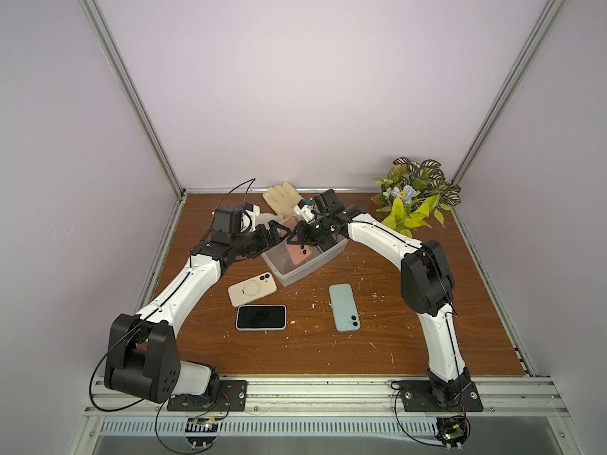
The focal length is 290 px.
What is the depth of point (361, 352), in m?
0.827
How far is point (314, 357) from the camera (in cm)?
81.7
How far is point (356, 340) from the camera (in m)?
0.845
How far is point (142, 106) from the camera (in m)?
0.954
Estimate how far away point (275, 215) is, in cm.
114.0
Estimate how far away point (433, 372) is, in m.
0.658
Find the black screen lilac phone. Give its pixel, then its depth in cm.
(249, 318), 89.1 cm
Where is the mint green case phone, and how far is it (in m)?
(345, 307), 0.904 m
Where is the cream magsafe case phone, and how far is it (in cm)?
(246, 292), 93.2 cm
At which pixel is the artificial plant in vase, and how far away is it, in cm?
(412, 194), 84.3 cm
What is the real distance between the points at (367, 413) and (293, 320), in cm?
30.5
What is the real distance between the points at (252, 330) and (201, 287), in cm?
37.0
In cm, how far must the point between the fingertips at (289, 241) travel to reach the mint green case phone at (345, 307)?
27.3
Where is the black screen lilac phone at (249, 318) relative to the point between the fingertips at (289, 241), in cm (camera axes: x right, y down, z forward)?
-12.4, 23.8, -3.4
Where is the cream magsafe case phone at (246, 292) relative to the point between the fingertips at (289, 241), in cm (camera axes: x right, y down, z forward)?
-14.3, 16.9, 0.6
